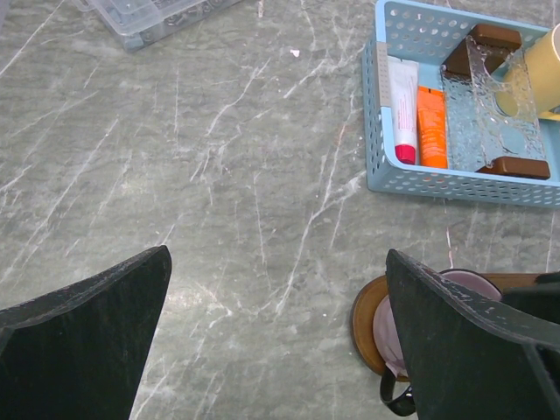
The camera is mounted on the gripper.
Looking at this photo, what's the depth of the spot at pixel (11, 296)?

Estimated at 335 millimetres.

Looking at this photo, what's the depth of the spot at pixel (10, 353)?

Estimated at 67 millimetres.

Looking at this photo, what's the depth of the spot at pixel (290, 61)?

Estimated at 466 millimetres.

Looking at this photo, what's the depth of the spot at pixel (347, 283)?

Estimated at 390 millimetres.

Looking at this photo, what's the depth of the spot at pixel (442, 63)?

Estimated at 497 millimetres.

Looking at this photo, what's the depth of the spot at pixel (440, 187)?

Estimated at 402 millimetres.

